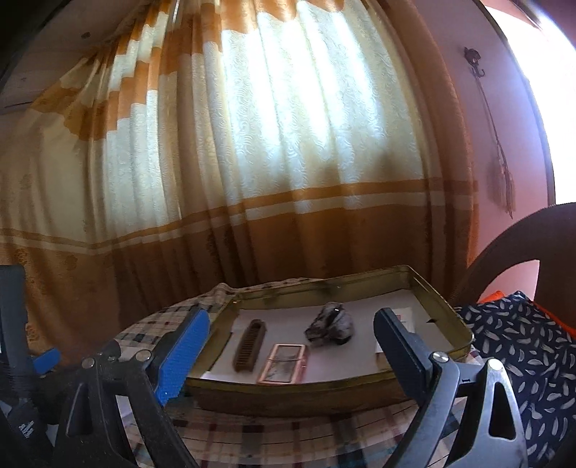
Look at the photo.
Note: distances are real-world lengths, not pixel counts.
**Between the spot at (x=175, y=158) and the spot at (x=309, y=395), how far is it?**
About 0.804 m, straight-line.

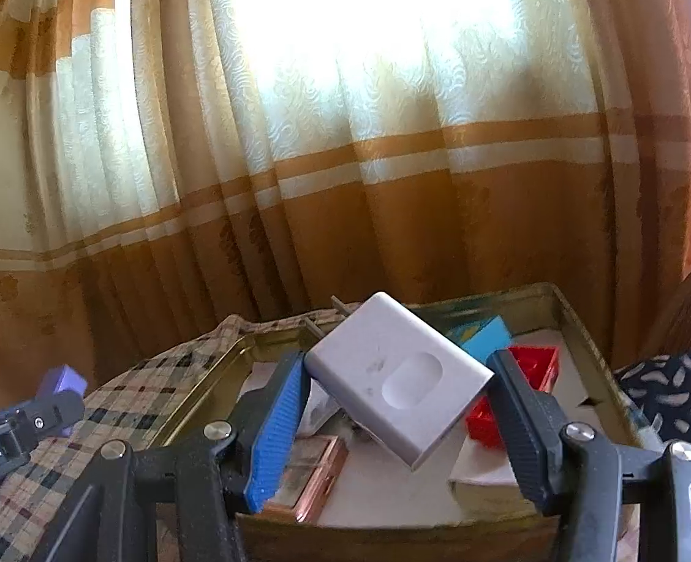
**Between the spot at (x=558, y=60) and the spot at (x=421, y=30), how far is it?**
About 0.193 m, straight-line.

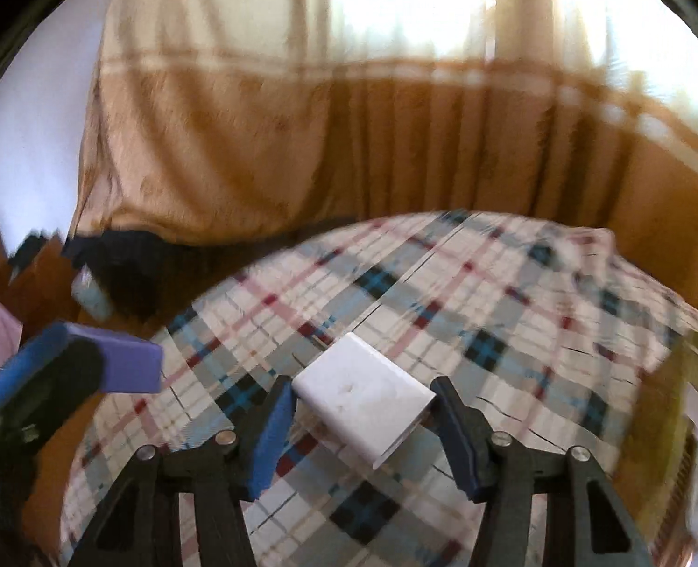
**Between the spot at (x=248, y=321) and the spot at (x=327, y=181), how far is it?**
About 1.050 m, straight-line.

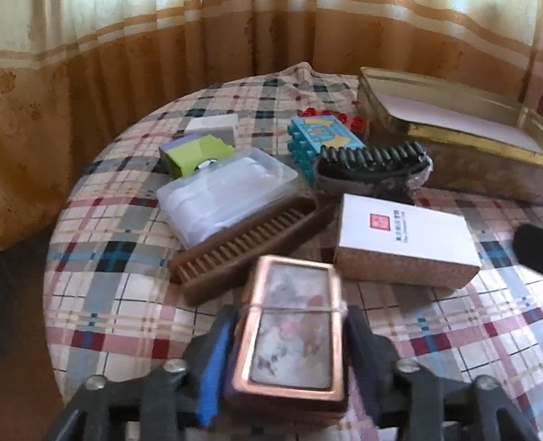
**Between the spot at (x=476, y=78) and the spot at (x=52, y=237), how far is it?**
About 0.790 m, straight-line.

